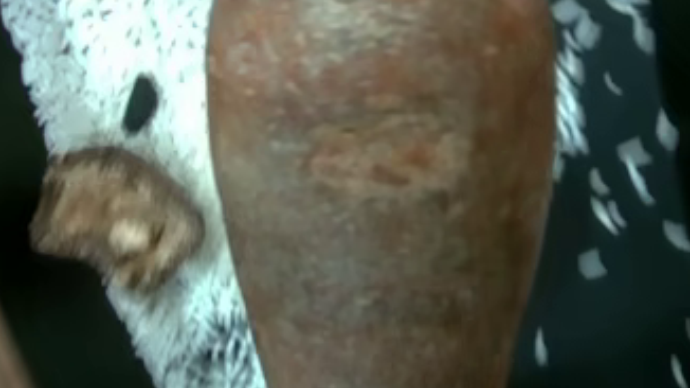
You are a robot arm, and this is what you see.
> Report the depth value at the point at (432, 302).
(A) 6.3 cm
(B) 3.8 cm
A
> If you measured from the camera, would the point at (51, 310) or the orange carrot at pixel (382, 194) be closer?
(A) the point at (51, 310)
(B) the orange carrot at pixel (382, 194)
B
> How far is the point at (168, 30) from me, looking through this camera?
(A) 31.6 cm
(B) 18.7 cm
B
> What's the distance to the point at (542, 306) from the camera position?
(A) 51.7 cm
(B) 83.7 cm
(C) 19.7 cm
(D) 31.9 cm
C
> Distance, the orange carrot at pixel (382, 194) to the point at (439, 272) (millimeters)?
10 mm
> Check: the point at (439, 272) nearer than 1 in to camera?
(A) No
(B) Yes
A
